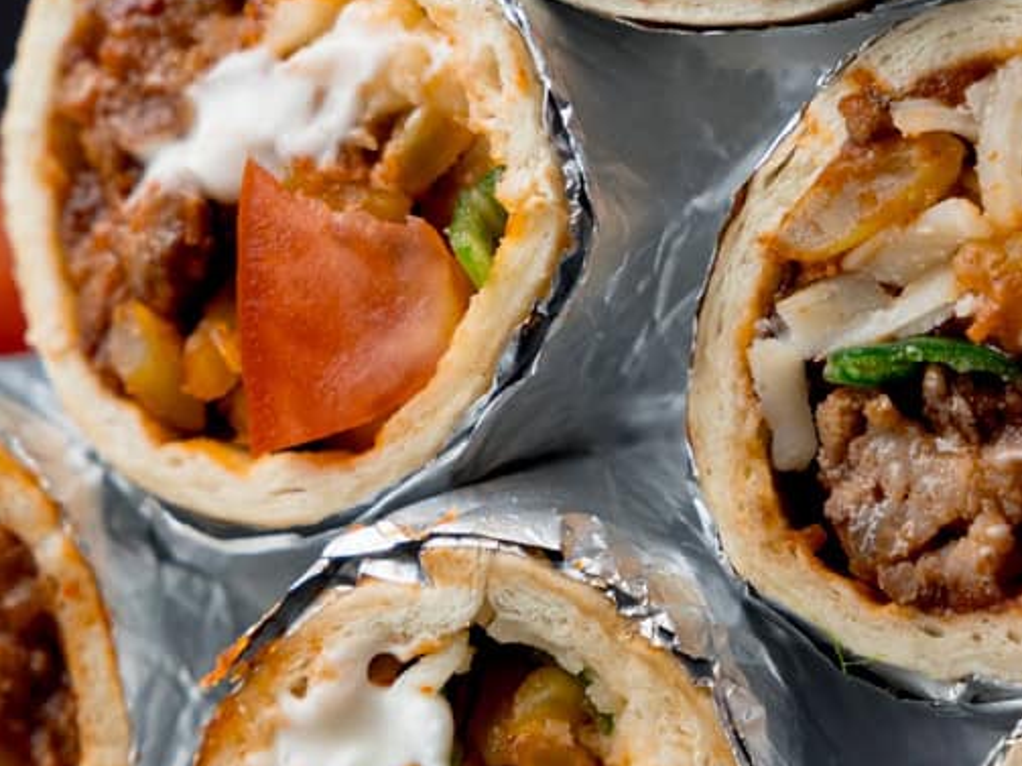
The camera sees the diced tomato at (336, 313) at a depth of 0.226 m.
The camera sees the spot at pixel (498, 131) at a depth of 0.225 m.
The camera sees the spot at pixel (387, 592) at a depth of 0.219 m.
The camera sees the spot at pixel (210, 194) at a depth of 0.230 m.
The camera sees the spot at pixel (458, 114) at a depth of 0.228 m.
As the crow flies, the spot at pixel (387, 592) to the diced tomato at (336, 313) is 0.015 m.
